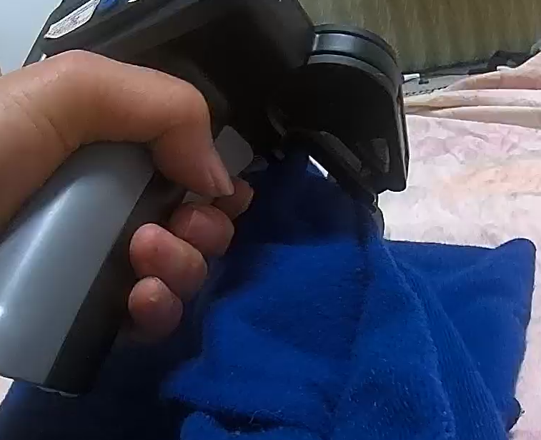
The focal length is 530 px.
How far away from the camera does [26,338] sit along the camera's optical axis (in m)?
0.111

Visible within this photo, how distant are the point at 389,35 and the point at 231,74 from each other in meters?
1.367

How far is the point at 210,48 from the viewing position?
0.516ft

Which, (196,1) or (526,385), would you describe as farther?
(526,385)

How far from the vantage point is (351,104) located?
18.0 centimetres

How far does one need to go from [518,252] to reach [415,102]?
0.453 m

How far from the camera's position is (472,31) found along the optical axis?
139.9 centimetres

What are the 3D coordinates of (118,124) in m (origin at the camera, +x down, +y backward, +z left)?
(-0.026, -0.135, 0.040)

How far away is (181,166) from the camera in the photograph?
14.7cm

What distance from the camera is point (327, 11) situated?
1.380m

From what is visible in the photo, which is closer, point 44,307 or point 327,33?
point 44,307

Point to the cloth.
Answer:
(340, 333)

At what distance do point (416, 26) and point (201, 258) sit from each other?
1427 millimetres

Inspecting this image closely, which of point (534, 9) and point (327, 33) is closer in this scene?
point (327, 33)

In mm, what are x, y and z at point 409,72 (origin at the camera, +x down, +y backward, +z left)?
(-431, -1440, -383)

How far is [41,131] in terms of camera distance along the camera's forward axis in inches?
4.84

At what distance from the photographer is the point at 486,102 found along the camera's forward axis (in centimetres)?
54.7
